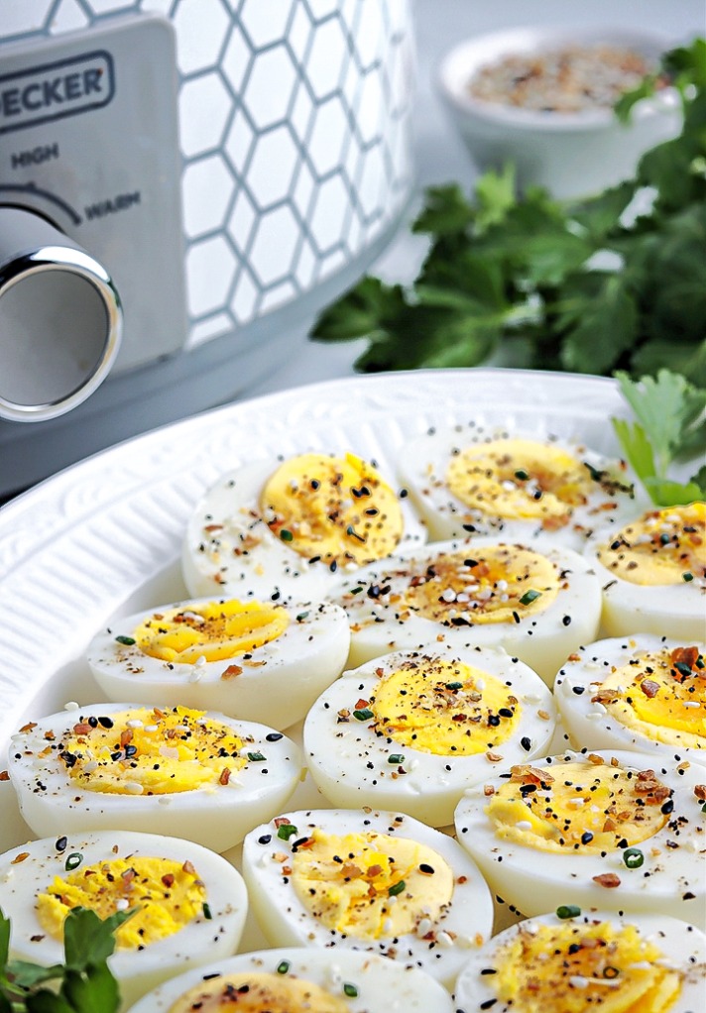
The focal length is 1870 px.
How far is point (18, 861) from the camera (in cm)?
34.6
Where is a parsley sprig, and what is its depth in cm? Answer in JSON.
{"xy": [663, 433], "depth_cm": 43.6}
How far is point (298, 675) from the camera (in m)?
0.385
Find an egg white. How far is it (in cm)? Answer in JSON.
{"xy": [154, 811], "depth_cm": 35.4}
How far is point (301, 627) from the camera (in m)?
0.392
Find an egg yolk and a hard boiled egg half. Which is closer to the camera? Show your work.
Egg yolk: pixel (150, 751), depth ≈ 36.5 cm
Hard boiled egg half: pixel (474, 602), depth ≈ 40.4 cm
Compare the depths: 36.5 < 40.4
Closer to the camera: egg yolk
